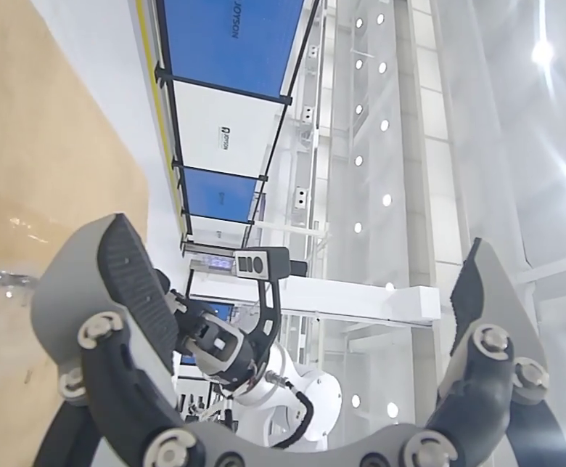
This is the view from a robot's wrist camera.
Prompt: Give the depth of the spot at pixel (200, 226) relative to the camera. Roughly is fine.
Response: 234 inches

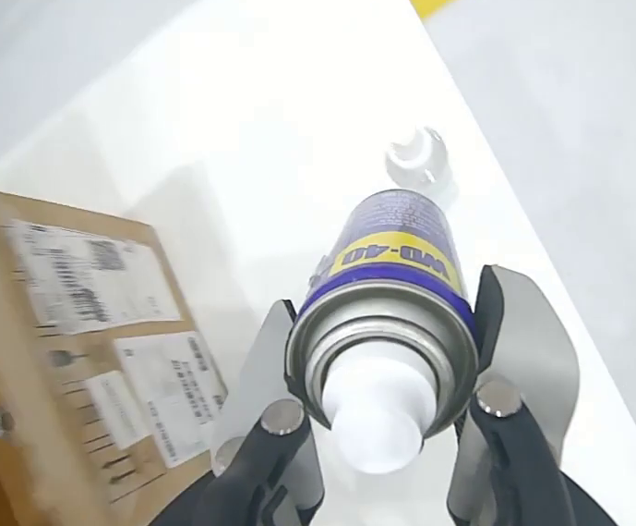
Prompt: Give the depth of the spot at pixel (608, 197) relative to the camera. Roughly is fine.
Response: 31 inches

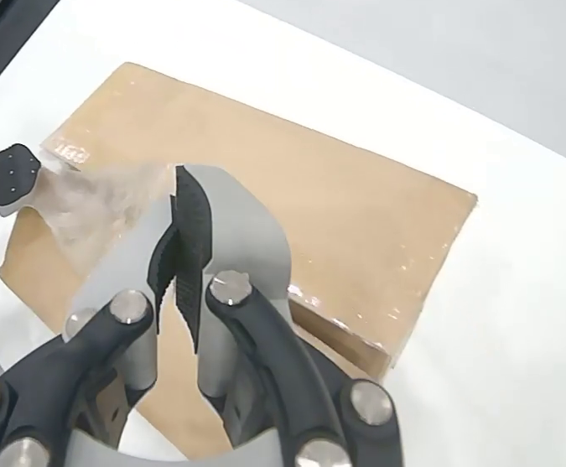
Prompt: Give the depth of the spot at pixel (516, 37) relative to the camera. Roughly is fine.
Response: 39 inches

